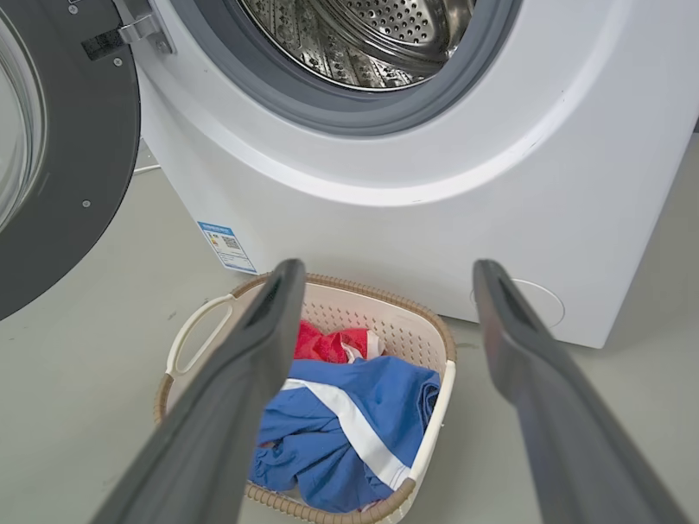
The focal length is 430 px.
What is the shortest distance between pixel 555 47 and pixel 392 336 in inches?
14.21

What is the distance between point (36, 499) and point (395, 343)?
1.697ft

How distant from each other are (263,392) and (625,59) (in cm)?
32.8

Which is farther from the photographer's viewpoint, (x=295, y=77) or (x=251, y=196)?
(x=251, y=196)

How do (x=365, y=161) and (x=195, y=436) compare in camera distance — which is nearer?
(x=195, y=436)

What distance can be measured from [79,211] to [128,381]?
334mm

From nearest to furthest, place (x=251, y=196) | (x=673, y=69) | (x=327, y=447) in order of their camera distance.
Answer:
(x=673, y=69), (x=327, y=447), (x=251, y=196)

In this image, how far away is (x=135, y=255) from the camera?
90.4 centimetres

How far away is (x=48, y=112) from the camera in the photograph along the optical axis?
399mm

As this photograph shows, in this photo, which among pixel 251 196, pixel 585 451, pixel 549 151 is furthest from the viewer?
pixel 251 196

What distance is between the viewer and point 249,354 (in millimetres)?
84

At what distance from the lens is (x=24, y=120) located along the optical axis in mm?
390

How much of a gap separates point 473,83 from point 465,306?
30.1 centimetres

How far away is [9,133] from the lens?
1.270 feet

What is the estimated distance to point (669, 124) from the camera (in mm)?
295

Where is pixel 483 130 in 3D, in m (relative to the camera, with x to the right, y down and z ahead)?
(0.122, -0.121, 0.382)

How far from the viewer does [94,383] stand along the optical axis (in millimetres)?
697

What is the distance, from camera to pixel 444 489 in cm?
48.8

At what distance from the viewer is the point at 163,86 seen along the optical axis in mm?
500

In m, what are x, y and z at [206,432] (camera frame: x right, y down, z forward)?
(-0.023, 0.027, 0.070)

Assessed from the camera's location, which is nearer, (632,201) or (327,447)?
(632,201)

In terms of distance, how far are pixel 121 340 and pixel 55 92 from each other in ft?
1.54

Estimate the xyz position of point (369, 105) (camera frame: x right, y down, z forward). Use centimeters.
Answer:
(1.9, -15.9, 42.8)
